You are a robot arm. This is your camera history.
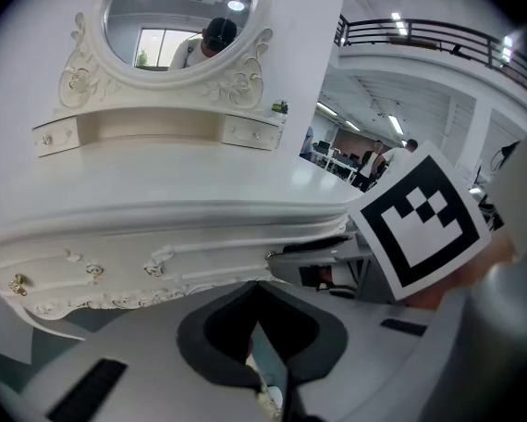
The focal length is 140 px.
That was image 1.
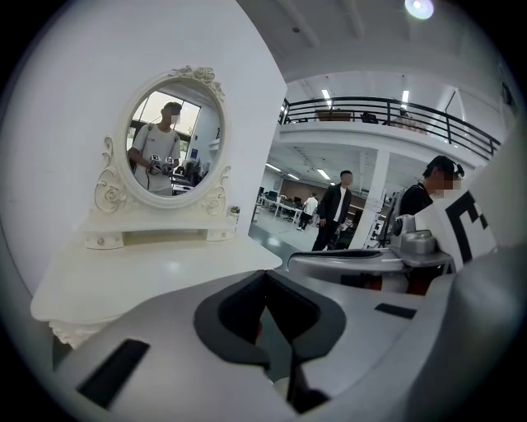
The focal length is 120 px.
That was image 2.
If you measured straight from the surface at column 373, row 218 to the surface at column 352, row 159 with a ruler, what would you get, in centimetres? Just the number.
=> 221.7
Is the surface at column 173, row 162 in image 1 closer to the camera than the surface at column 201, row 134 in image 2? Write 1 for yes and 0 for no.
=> 1
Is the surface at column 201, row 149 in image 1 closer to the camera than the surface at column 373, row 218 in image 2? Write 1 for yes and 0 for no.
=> 1
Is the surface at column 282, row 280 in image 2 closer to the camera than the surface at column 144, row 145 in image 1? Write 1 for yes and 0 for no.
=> 1
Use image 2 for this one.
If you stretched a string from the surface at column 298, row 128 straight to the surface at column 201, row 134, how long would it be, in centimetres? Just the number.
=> 290.3
